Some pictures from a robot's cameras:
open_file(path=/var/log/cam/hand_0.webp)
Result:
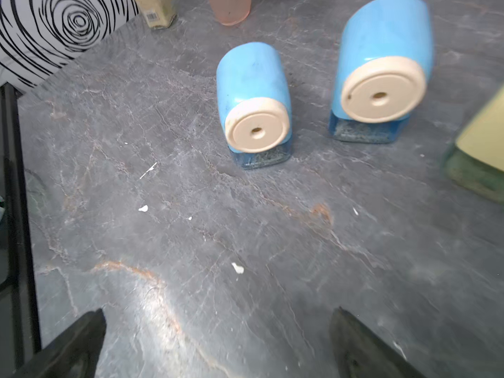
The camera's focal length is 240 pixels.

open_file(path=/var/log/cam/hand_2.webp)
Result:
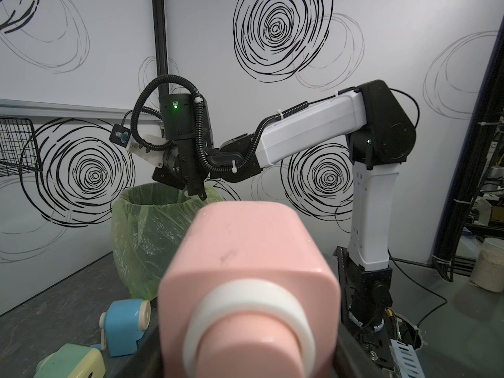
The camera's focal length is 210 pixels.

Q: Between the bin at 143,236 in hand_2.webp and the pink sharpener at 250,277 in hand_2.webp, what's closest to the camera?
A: I'd say the pink sharpener.
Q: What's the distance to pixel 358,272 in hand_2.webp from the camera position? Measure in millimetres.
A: Roughly 419 millimeters.
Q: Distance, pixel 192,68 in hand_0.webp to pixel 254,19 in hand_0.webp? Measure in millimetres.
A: Close to 112 millimeters.
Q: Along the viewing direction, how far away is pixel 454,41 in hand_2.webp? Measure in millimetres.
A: Somewhere near 562 millimeters.
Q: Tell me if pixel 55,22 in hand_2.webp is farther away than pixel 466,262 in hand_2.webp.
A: no
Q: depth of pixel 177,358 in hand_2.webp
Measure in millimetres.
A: Around 66 millimeters.
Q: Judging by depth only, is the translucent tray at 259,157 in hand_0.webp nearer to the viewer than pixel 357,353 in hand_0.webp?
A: no
